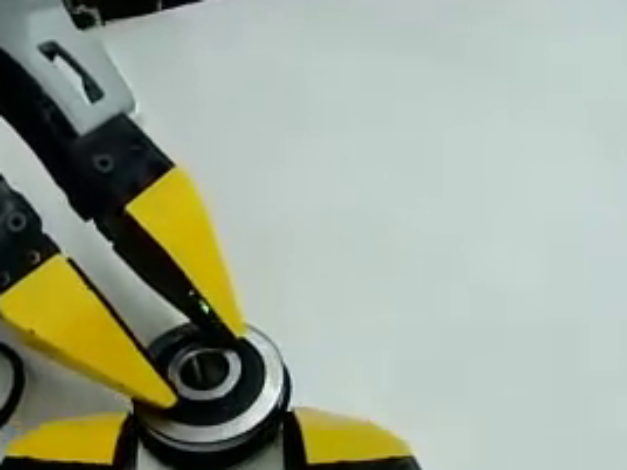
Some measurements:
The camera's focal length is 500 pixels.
**Question:** Can you tell me which is farther away, the spot at (113,386) or the spot at (398,10)? Tell me briefly.
**Answer:** It's the spot at (398,10).

**Question:** camera to the spot at (333,354) distance pls
A rough figure will do. Tell me briefly.
**Answer:** 154 millimetres, roughly.

**Question:** How far is the spot at (200,38) from me, looking through this camera? A rough figure will do. Tell me briefly.
**Answer:** The spot at (200,38) sits about 417 millimetres away.

**Question:** What depth would a depth sensor at the camera report for the spot at (12,270)? A rough figure will do. Tell me briefly.
**Answer:** 98 millimetres, roughly.

**Question:** Let me know whether the spot at (178,288) is farther from the camera than 230 millimetres.
**Answer:** No

**Question:** how far away is the spot at (113,386) from the spot at (178,288)
A rough figure will do. Tell me briefly.
**Answer:** ~32 millimetres

**Question:** Checking: how far is the spot at (333,354) from the spot at (200,38)? A rough figure will do. Tell me briefly.
**Answer:** roughly 357 millimetres

**Question:** is the spot at (211,83) closer than 800 millimetres to the camera
**Answer:** Yes

